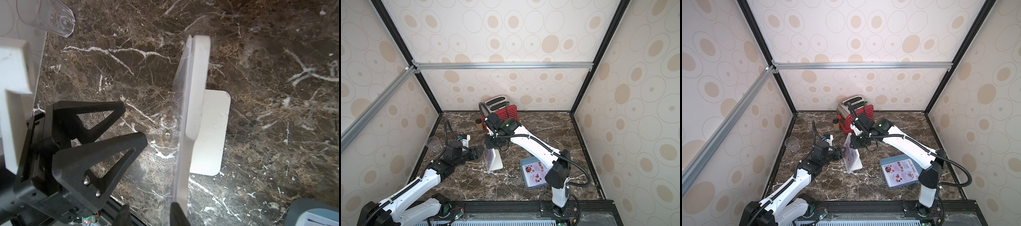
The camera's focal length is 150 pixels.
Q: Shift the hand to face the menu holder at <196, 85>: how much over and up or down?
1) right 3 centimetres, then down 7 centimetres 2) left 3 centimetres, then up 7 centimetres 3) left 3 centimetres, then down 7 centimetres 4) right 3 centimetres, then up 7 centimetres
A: 4
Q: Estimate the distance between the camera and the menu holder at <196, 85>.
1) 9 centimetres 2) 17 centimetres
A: 1
